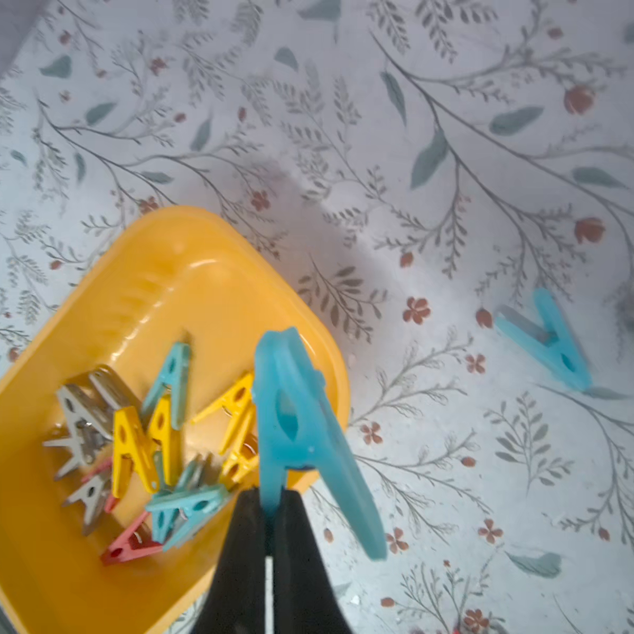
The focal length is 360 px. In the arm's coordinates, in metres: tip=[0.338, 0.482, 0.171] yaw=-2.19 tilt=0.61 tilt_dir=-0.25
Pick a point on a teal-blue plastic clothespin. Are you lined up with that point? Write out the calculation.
Teal-blue plastic clothespin: pixel (292, 417)
Spot straight below the gripper: (323, 417)
Error right in the image ~ 0.008 m (measured in the arm's xy plane; from this camera angle, the point appears left of the landing spot)
Error up in the image ~ 0.025 m
Image right, in the arm's axes = (cos(yaw), sin(yaw)) = (cos(-2.19), sin(-2.19)) = (-0.580, -0.814)
Image up, in the arm's axes = (-sin(yaw), cos(yaw)) = (0.814, -0.580)
Move = error right * image right + error up * image up = 0.008 * (-0.580, -0.814) + 0.025 * (0.814, -0.580) = (0.016, -0.021) m
New position = tip + move = (0.338, 0.482) + (0.016, -0.021) = (0.354, 0.461) m
Length of the move = sqrt(0.016**2 + (-0.021)**2) = 0.026 m
Lined up (within 0.02 m)? 0.026 >= 0.02, so no
